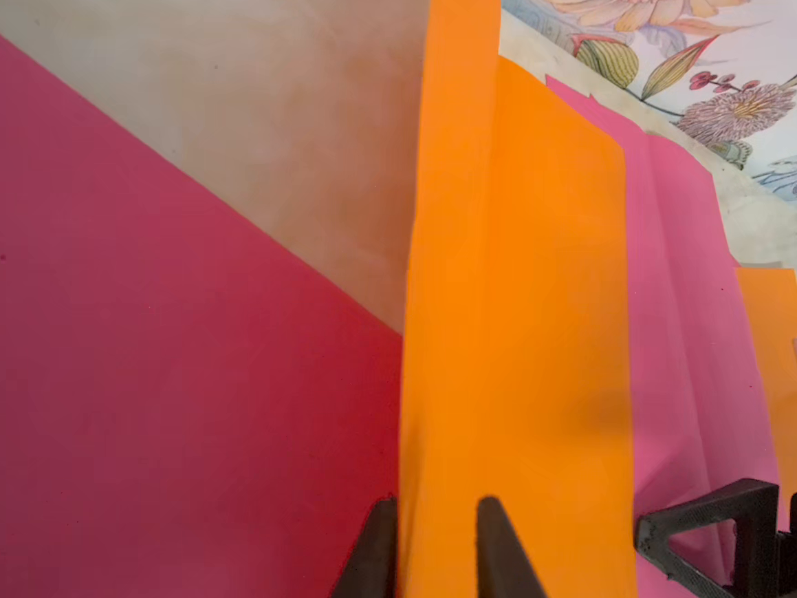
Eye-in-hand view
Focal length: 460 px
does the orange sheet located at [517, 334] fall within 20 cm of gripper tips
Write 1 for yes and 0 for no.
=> 1
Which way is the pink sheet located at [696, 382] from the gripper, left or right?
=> right
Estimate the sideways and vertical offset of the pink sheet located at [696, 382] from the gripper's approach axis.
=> 153 mm to the right / 95 mm down
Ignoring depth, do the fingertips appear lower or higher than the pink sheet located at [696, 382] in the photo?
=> lower
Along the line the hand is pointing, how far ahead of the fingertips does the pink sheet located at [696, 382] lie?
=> roughly 154 mm
